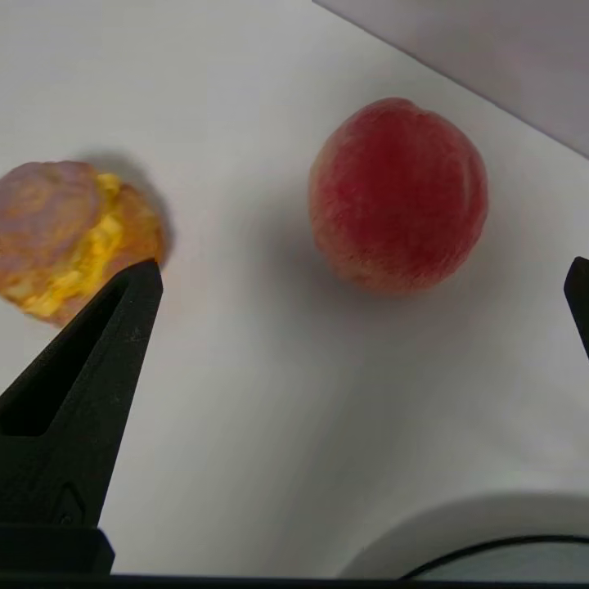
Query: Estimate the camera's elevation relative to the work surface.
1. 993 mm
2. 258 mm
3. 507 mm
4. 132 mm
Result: 2.
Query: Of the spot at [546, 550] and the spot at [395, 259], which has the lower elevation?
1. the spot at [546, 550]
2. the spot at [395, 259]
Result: 1.
